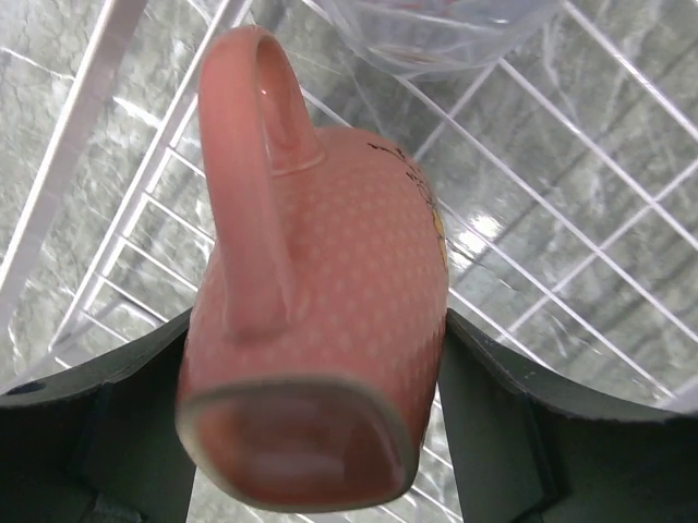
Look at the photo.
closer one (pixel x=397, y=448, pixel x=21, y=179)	pixel x=397, y=448
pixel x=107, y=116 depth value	22.2 cm
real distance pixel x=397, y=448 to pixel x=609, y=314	19.9 cm
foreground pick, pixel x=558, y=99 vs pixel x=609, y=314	pixel x=558, y=99
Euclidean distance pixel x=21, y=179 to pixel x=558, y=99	29.0 cm
